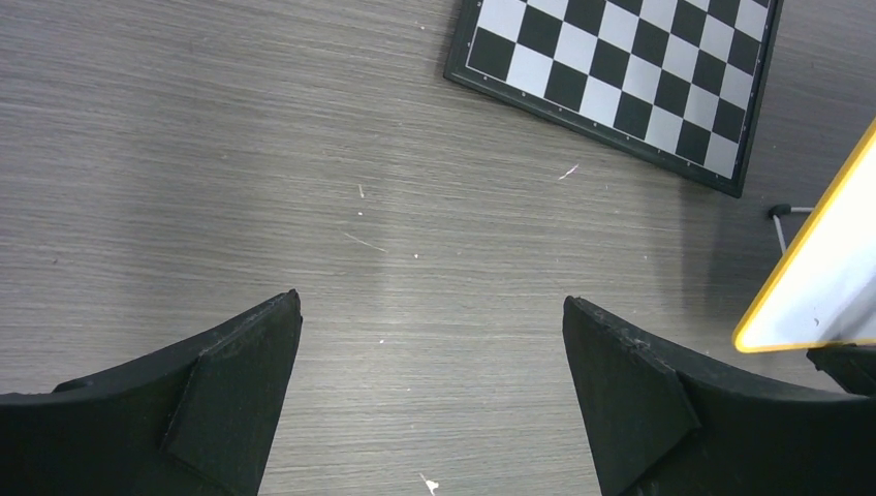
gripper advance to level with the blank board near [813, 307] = 126 millimetres
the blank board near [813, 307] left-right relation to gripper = Right
